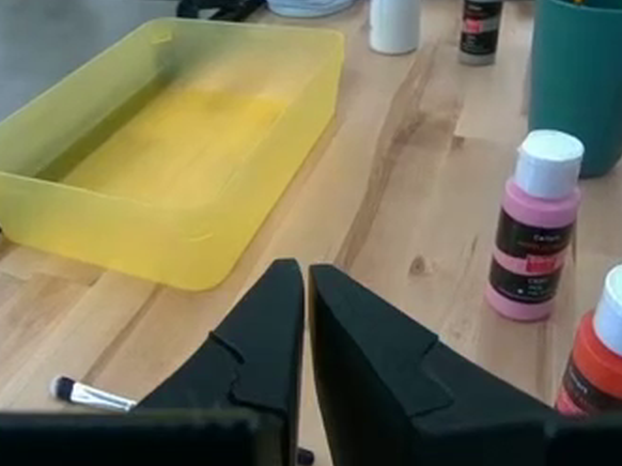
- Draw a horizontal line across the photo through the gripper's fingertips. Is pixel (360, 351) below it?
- Yes
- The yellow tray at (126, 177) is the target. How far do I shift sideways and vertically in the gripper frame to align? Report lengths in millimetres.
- 104 millimetres to the left, then 101 millimetres down
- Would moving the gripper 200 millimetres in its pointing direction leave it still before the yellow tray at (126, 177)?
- Yes
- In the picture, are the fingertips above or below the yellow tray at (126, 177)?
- Below
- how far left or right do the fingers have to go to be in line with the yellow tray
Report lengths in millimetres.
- 104 millimetres to the left
